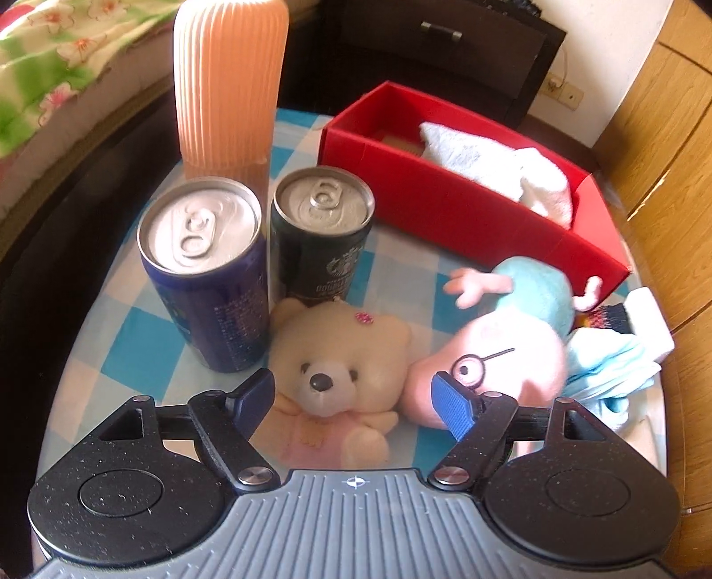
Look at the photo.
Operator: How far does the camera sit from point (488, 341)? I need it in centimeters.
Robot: About 17.5 centimeters from the camera.
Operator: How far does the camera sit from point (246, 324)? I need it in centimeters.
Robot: About 15.4 centimeters from the camera.
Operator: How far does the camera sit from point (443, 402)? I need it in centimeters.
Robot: About 11.9 centimeters from the camera.
